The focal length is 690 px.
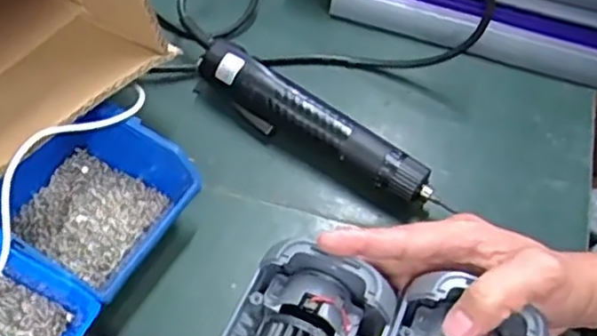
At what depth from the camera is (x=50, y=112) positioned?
46.3cm

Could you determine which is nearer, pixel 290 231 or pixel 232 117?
pixel 290 231

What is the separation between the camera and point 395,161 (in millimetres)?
494

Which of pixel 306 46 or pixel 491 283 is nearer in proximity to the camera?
pixel 491 283

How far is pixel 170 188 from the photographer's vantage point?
19.40 inches

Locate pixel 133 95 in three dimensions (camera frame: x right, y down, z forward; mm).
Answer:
(-116, -51, 480)

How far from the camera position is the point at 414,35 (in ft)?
1.977

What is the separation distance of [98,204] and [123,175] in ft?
0.098

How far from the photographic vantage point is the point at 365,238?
38.8 centimetres

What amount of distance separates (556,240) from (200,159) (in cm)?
27.5

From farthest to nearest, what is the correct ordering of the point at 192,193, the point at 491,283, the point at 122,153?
the point at 122,153 > the point at 192,193 > the point at 491,283

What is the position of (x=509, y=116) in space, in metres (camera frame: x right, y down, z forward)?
(0.173, -0.043, 0.566)

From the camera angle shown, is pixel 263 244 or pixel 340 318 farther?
pixel 263 244

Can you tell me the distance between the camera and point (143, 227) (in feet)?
1.561

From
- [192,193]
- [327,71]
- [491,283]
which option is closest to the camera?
[491,283]

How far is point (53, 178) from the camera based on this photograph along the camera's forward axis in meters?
0.499

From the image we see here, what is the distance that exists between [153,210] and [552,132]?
0.323m

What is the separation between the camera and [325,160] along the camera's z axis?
1.680ft

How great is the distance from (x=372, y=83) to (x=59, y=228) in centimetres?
27.3

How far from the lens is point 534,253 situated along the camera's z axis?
1.249 feet

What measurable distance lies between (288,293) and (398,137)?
190 millimetres

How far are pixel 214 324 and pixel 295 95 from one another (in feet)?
0.590

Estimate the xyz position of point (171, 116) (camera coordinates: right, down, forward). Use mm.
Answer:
(-104, -43, 558)
